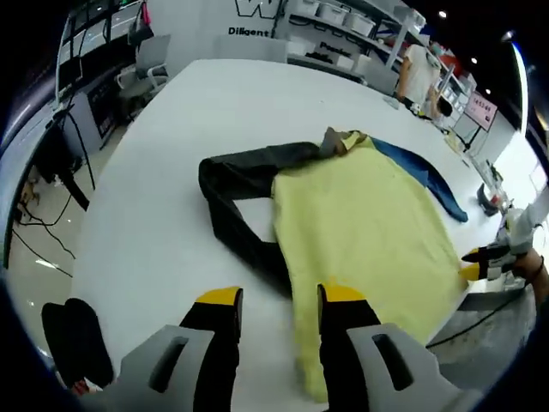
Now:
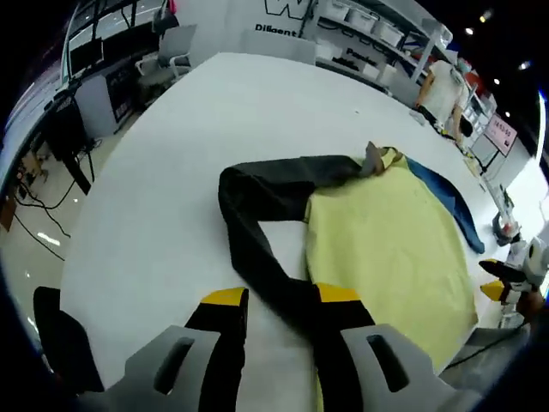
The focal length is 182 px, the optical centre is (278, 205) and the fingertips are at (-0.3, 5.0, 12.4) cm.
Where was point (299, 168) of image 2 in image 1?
[265, 155]
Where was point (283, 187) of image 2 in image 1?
[251, 171]
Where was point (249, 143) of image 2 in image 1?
[224, 140]
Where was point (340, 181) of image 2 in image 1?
[303, 162]
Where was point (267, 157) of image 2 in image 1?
[238, 150]
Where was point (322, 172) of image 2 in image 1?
[286, 157]
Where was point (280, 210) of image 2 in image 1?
[250, 190]
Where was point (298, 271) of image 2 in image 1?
[269, 236]
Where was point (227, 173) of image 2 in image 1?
[204, 163]
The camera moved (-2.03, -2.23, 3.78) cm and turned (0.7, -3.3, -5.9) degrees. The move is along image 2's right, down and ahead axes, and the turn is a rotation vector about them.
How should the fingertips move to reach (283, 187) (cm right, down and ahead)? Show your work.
Same point in image 1: (251, 171)
Lens distortion: small
With the camera's turn undone = (251, 171) rotated by (-0.7, 3.3, 5.9) degrees = (265, 171)
Disparity in x = 265 − 283 = -18 px
Pixels from centre = 265 − 278 = -13 px
Depth = (focal length × move right − pixels from centre × move ahead) / disparity = (182 × (-2.03) − (-13) × 3.78) / (-18) = (-369.46 − (-49.14)) / (-18) = -320.32 / (-18) = 17.8 cm
Right of the camera = (x − centre x) × depth / focal length = (283 − 278) × 17.8 / 182 = 0.5 cm
Down from the camera = (y − centre y) × depth / focal length = (187 − 205) × 17.8 / 182 = -1.8 cm
From the fingertips = (right, down, depth) − fingertips = (0.5, -1.8, 17.8) − (-0.3, 5.0, 12.4) = (0.8, -6.8, 5.4) cm
Is that point where the fingertips would close? no
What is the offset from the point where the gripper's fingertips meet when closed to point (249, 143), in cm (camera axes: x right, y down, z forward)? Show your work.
Same point in image 1: (224, 140)
Lens distortion: small
With the camera's turn undone = (224, 140) rotated by (-0.7, 3.3, 5.9) degrees = (242, 139)
Disparity in x = 242 − 249 = -7 px, too small to triangulate
Estimated depth ≈ 23.4 cm
Right of the camera ≈ -4.0 cm
Down from the camera ≈ -8.4 cm
From the fingertips = (right, down, depth) − fingertips = (-4.0, -8.4, 23.4) − (-0.3, 5.0, 12.4) = (-3.7, -13.4, 11.0) cm
Is that point where the fingertips would close? no
